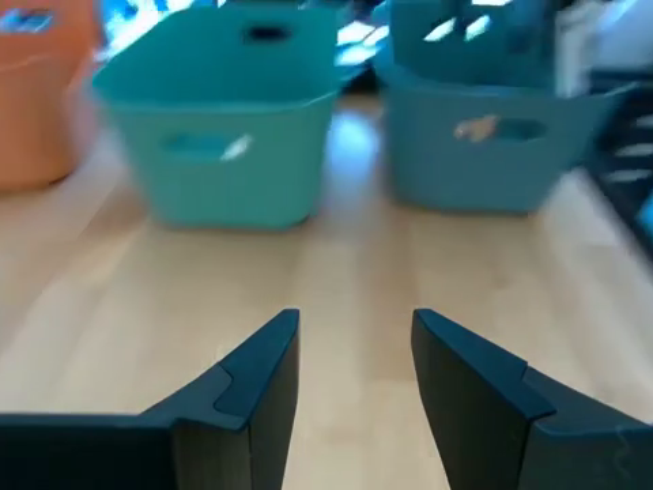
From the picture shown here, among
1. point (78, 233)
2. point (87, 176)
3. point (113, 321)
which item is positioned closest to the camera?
point (113, 321)

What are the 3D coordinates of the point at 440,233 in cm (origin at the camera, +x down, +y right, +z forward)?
(-1.0, 9.9, 38.8)

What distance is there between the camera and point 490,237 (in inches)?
15.15

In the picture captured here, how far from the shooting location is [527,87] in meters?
0.510

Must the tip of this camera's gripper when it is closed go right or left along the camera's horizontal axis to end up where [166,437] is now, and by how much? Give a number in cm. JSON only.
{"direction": "left", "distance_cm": 2.0}

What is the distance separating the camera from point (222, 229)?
15.17 inches

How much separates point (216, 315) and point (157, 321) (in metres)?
0.042

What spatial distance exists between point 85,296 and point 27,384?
0.075 meters

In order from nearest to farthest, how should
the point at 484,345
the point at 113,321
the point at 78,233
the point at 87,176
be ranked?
the point at 484,345 < the point at 113,321 < the point at 78,233 < the point at 87,176

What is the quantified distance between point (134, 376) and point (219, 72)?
375 mm

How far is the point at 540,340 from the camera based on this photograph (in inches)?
11.98

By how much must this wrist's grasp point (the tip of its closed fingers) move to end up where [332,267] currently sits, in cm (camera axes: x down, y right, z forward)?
(-0.2, -0.2, 24.3)

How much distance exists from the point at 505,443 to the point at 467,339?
2.5 cm

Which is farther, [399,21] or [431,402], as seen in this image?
[399,21]

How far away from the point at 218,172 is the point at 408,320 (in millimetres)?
177

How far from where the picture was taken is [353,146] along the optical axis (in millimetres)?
502

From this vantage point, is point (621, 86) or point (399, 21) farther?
point (621, 86)

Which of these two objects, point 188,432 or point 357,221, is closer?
point 188,432

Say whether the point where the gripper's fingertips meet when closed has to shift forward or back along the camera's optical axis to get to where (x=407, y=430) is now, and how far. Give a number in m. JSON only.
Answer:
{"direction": "forward", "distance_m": 0.144}

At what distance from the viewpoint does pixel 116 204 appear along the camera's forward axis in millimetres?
410

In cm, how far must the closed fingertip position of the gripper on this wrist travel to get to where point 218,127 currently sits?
22.8

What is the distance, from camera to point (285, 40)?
0.495 m

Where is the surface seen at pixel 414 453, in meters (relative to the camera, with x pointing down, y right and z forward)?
(0.116, 0.049, 0.244)

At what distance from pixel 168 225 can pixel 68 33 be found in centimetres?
34.7

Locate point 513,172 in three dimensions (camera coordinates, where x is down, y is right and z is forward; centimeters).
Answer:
(-6.0, 15.4, 36.6)

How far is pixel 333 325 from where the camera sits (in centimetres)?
31.0

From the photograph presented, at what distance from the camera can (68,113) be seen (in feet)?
1.355
